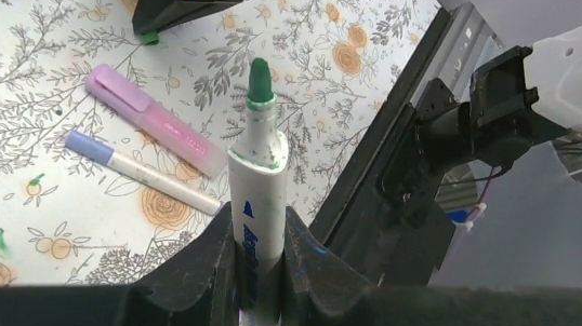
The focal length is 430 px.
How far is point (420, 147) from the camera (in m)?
0.46
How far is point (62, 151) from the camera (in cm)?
28.3
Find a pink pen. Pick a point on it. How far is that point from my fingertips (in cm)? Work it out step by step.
Where the fingertips would meet: pixel (260, 213), depth ≈ 14.9 cm
Pink pen: pixel (105, 83), depth ≈ 29.5 cm
Forward = object depth - fingertip depth = 29.5 - 14.9 = 14.6 cm
Right of the fingertips ≈ -10.9 cm
Down from the fingertips ≈ -7.3 cm
Straight-line distance = sqrt(forward^2 + right^2 + down^2) = sqrt(14.6^2 + (-10.9)^2 + (-7.3)^2) = 19.6 cm
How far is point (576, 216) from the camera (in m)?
0.63
